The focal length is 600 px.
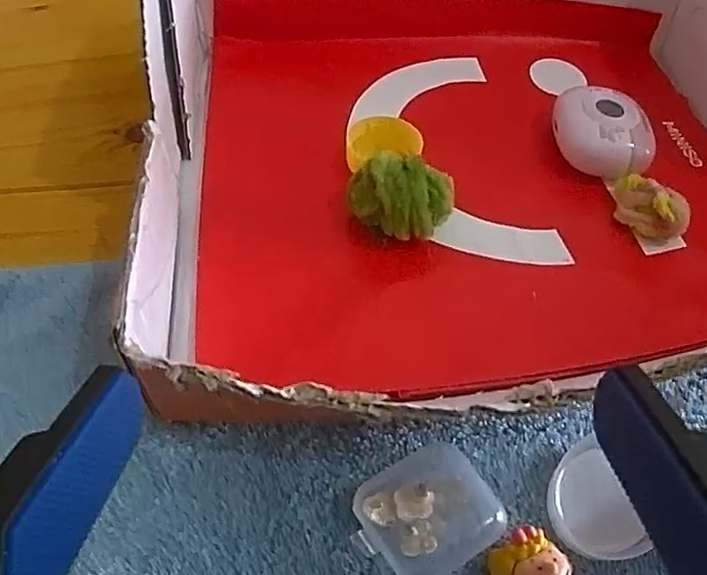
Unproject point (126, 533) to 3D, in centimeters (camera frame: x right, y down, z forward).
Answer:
(-6.4, 7.1, 15.0)

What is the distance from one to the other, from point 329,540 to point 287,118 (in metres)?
0.174

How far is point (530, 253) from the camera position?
212 mm

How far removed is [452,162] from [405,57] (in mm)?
79

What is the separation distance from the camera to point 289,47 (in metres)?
0.279

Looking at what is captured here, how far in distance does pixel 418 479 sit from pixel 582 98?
0.588 ft

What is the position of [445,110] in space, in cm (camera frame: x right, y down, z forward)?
(4.2, -8.1, 26.2)

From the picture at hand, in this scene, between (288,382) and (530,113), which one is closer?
(288,382)

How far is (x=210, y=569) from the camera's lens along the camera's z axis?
0.147 metres

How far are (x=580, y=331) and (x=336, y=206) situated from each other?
0.327 feet

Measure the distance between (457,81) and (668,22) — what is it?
0.149m

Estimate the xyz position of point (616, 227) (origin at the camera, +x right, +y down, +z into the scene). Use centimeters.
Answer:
(10.8, -2.2, 22.5)

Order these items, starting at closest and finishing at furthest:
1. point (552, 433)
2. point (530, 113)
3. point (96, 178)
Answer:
point (552, 433), point (96, 178), point (530, 113)

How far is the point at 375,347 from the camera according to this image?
0.185 metres

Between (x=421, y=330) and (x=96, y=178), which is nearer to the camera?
(x=421, y=330)

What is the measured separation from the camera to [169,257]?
0.187 meters

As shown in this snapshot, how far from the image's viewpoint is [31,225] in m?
0.214

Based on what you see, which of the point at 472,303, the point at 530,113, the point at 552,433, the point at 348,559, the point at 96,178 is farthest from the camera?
the point at 530,113

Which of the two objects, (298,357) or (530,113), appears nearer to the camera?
(298,357)

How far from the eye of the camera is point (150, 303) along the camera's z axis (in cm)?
16.0

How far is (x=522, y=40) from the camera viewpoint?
29.8 centimetres

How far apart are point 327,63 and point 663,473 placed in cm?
24.6

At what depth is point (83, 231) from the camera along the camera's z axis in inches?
8.46
